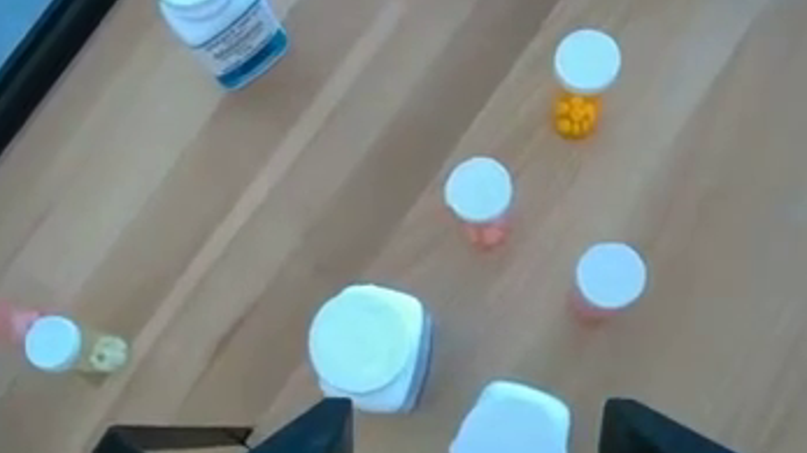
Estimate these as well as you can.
[request] Does the width of the white cap located at (x=587, y=59) exceed 1.4 cm? (yes/no)
[reply] yes
[request] Keeping the camera still, which direction would the white cap located at (x=587, y=59) have to move to be centred left-to-right in the image? Answer left or right.
[reply] left
